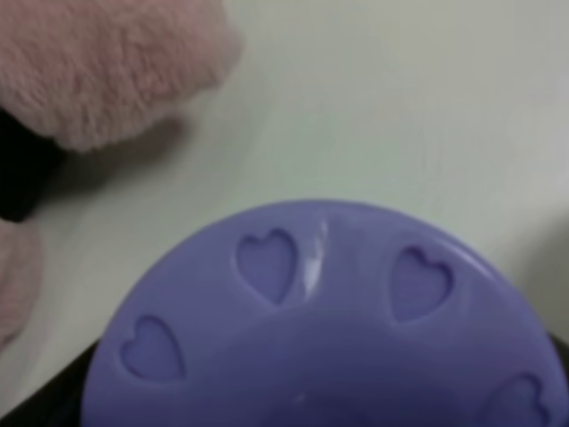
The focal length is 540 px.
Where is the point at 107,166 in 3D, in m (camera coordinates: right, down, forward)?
(-0.062, -0.016, 0.191)

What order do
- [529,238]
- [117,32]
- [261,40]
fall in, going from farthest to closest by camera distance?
[261,40] > [529,238] > [117,32]

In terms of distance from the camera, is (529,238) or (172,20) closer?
(172,20)

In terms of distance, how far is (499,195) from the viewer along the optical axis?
0.18 metres

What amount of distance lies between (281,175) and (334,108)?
1.20 inches

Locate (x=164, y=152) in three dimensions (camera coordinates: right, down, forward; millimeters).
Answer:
(-42, -21, 191)

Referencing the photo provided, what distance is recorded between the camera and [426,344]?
2.88 inches

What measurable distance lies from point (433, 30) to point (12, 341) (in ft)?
0.58

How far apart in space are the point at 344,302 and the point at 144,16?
9.3 centimetres

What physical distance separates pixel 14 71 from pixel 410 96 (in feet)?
0.40

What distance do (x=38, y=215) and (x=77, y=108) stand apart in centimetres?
6.4

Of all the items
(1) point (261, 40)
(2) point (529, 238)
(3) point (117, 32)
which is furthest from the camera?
(1) point (261, 40)

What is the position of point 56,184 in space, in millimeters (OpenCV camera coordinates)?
(-79, -10, 190)

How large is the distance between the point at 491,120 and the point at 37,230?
155 mm

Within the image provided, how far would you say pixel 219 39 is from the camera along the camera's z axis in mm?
144

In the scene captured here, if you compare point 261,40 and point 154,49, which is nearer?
point 154,49

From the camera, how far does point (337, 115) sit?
189 mm

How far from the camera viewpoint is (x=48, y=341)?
17.3 cm

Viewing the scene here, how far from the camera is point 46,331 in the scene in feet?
0.57

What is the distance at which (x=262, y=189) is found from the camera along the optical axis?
0.601 feet

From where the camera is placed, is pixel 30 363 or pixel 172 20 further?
pixel 30 363

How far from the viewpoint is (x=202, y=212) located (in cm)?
18.3

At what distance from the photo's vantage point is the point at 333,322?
0.07 m
